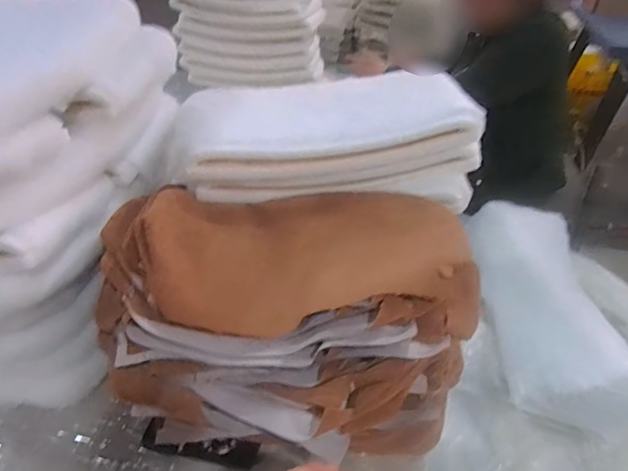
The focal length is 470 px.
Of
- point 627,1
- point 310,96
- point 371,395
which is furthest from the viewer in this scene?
point 627,1

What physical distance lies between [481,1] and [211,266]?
1.94 metres

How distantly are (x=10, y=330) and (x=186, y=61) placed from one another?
1227 millimetres

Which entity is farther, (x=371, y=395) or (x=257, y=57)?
(x=257, y=57)

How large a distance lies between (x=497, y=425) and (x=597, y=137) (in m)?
1.81

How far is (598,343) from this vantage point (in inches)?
35.14

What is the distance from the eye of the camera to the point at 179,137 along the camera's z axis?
707 millimetres

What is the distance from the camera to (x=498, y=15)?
1.93m

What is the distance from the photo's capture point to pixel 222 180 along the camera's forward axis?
0.69 m

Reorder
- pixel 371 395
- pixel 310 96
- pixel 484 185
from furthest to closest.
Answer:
pixel 484 185 → pixel 310 96 → pixel 371 395

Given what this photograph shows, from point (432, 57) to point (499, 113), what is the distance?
0.96 metres

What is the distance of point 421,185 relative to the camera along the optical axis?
0.77 m

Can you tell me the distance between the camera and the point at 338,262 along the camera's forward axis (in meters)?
0.64

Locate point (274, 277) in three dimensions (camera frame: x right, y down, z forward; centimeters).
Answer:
(-5.2, 5.5, 62.0)

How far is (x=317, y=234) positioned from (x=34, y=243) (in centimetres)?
35.8

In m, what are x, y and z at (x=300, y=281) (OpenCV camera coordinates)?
(-0.017, 0.061, 0.619)

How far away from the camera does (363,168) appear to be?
73.4 centimetres

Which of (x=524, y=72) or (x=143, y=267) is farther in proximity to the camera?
(x=524, y=72)

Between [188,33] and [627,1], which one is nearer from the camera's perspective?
[188,33]

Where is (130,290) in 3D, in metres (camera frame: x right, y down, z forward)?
(-0.212, 0.064, 0.544)

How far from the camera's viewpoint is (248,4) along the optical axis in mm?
1460

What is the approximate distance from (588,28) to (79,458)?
2.70 meters

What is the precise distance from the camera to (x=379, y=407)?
1.735 ft
